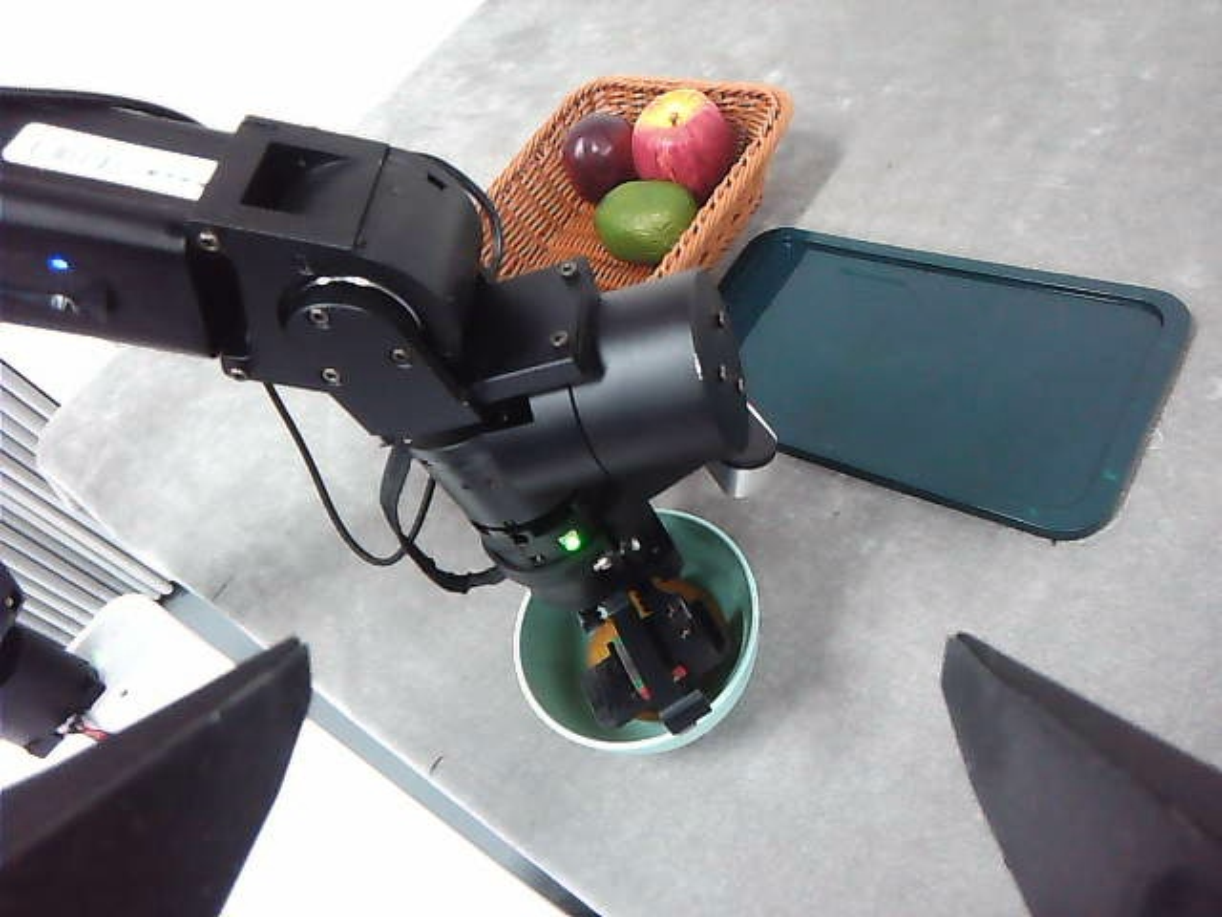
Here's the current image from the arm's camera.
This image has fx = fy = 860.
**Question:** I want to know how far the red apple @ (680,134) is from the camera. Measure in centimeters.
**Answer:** The depth is 57.1 centimeters.

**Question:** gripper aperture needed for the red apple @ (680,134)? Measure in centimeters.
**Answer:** It measures about 7.0 centimeters.

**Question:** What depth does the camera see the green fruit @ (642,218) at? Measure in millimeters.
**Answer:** 563 millimeters or so.

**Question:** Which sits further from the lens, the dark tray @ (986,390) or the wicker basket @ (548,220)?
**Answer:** It's the wicker basket.

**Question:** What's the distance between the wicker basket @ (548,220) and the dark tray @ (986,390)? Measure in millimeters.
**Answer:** Close to 344 millimeters.

